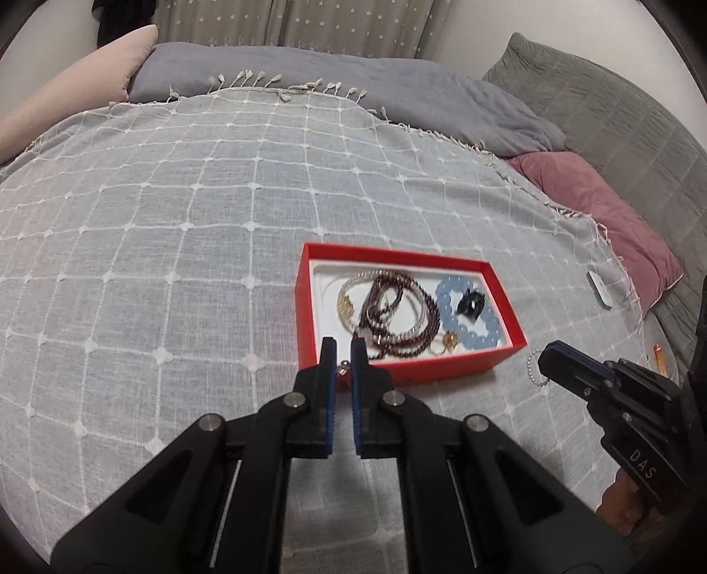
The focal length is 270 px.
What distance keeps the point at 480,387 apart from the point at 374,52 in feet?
7.62

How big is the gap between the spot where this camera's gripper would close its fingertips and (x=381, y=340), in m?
0.05

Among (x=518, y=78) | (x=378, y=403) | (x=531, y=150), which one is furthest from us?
(x=518, y=78)

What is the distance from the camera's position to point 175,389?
0.500 ft

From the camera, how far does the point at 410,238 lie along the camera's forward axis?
311 millimetres

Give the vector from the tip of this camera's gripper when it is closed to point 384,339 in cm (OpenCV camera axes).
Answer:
(2.8, 0.5, 4.1)

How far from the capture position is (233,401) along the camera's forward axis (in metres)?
0.16

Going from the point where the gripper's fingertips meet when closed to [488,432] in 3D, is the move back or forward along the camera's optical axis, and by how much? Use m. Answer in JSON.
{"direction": "back", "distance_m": 0.072}

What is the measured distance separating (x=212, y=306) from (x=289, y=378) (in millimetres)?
83

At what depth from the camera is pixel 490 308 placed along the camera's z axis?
0.711 feet

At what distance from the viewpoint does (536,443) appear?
7.08 inches

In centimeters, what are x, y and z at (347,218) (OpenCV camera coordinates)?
(0.7, -6.7, 30.2)

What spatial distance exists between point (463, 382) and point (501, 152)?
78.9 cm

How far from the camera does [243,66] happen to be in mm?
478

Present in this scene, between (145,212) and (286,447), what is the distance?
0.29m

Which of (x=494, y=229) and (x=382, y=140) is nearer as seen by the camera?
(x=494, y=229)

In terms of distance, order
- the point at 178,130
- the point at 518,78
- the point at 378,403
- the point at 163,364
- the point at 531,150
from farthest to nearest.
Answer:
the point at 518,78, the point at 531,150, the point at 178,130, the point at 163,364, the point at 378,403

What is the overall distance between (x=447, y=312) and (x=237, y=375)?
0.544ft

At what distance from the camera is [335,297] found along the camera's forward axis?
18.9 centimetres

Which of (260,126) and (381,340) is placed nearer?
(381,340)

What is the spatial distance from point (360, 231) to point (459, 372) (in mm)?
177

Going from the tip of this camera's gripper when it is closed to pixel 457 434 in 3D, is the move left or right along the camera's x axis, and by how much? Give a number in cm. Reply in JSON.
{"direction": "right", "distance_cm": 3.4}

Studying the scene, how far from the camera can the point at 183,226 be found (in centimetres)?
23.9

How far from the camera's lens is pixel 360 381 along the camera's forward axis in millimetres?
88

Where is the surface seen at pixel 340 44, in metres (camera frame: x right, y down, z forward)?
(-0.012, -1.781, 1.506)

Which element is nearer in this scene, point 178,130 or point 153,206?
point 153,206

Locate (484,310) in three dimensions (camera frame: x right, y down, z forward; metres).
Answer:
(0.126, 0.028, 0.217)
